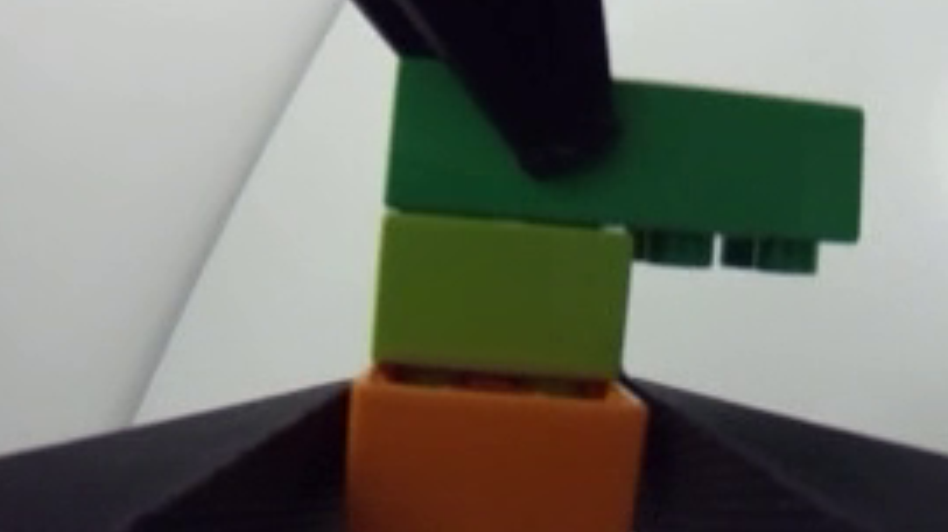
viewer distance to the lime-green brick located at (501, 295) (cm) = 9
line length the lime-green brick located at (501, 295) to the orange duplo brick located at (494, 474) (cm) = 2
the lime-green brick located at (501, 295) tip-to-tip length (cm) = 3
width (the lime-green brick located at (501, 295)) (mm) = 18
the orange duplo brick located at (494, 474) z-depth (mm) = 88
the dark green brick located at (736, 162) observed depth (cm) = 10
